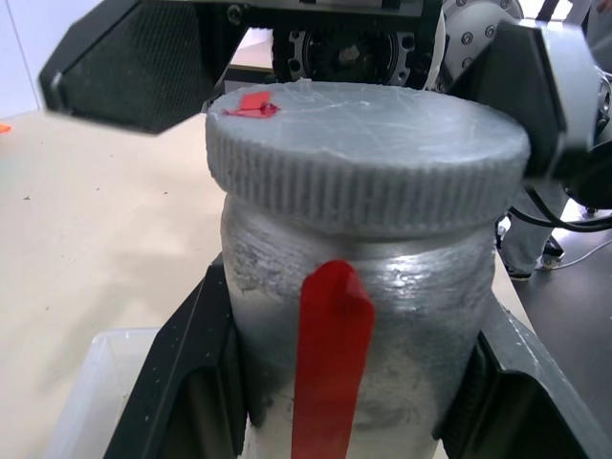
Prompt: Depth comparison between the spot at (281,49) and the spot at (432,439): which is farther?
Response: the spot at (281,49)

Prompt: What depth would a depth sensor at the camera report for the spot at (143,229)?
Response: 36.4 centimetres

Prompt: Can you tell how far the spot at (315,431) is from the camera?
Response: 6.2 centimetres

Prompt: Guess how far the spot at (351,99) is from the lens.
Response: 6.8 centimetres

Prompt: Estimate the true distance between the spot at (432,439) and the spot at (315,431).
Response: 2.3 centimetres

